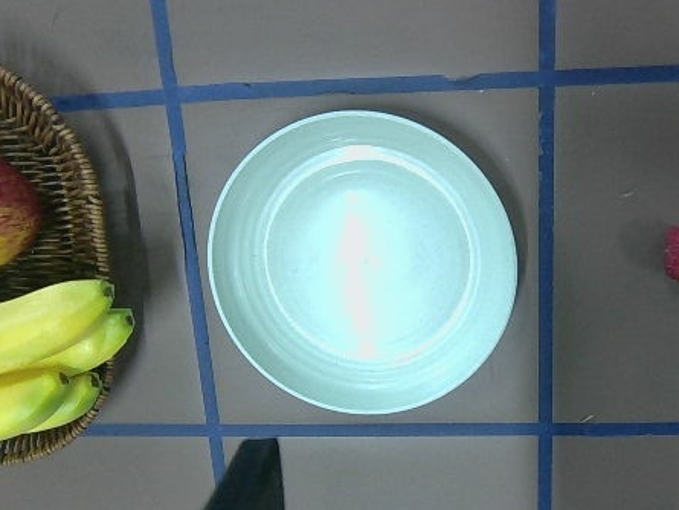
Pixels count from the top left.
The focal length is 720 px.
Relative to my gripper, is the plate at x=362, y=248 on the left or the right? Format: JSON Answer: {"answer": "left"}
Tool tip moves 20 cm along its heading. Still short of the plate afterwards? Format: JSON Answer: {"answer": true}
